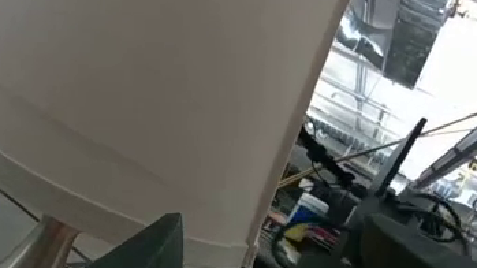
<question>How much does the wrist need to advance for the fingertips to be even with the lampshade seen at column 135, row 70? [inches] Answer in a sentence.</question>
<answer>The axial distance from the jaws to the lampshade seen at column 135, row 70 is 4.4 inches.</answer>
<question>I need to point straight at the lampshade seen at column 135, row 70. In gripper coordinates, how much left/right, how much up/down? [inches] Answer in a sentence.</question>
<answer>To center the lampshade seen at column 135, row 70 on the tool axis, the gripper moves 2.2 inches to the left and 0.9 inches up.</answer>
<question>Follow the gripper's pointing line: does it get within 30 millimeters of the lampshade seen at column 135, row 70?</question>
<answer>no</answer>
